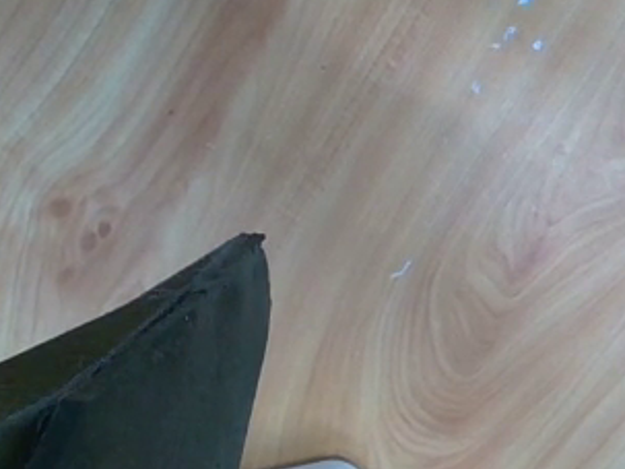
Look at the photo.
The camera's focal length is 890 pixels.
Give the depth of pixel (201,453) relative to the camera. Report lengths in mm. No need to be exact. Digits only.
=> 120
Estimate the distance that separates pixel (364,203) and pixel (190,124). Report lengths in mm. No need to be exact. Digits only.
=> 46
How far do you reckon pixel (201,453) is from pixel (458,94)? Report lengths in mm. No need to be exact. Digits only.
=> 121
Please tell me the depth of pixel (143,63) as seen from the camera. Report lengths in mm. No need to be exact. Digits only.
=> 215
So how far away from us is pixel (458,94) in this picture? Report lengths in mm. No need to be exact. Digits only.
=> 213
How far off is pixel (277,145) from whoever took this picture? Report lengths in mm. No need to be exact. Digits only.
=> 222
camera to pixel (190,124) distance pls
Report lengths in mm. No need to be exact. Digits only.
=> 221
